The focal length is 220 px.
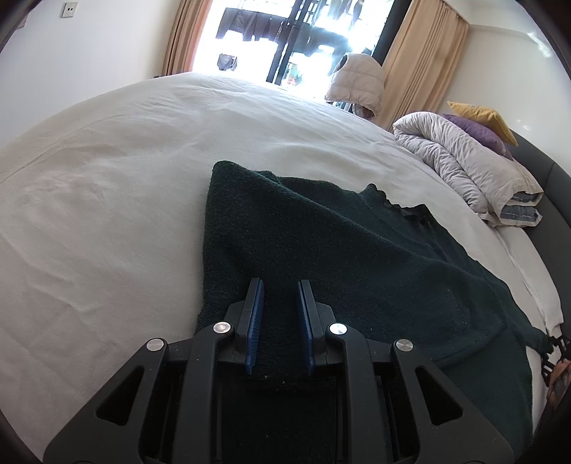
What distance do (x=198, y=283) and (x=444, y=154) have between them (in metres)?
1.256

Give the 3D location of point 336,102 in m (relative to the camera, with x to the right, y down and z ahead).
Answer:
(0.555, -1.250, 1.876)

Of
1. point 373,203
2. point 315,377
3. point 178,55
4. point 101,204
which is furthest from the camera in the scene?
point 178,55

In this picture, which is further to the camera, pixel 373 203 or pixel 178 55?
pixel 178 55

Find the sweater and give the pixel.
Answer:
(357, 250)

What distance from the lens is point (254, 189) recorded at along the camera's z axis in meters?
0.160

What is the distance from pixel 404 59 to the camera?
1.510m

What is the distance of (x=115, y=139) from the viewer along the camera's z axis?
0.584 feet

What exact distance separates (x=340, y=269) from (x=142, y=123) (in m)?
0.285

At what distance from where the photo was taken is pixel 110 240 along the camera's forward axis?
0.333 feet

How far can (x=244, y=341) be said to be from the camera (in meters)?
0.069

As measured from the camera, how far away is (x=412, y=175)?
1.674ft

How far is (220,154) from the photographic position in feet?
0.720

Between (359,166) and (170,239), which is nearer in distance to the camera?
(170,239)

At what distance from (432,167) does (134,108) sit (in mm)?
1292

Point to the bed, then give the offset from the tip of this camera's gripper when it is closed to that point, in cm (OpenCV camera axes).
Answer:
(142, 143), offset (-14.5, -12.6, 5.7)

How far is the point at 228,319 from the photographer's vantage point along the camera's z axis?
8.2cm

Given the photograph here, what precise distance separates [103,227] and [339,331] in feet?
0.462

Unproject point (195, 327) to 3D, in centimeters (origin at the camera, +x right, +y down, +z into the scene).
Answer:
(-3.9, 4.5, 9.0)
